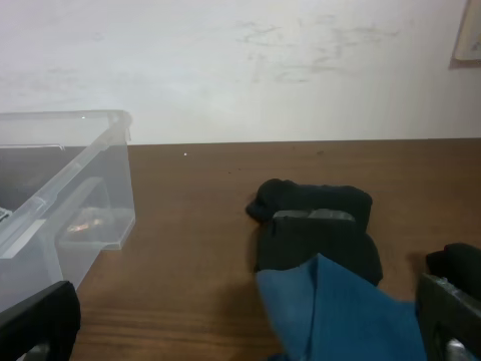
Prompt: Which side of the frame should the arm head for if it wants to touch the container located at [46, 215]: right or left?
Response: Left.

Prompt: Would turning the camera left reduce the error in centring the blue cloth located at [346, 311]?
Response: No.

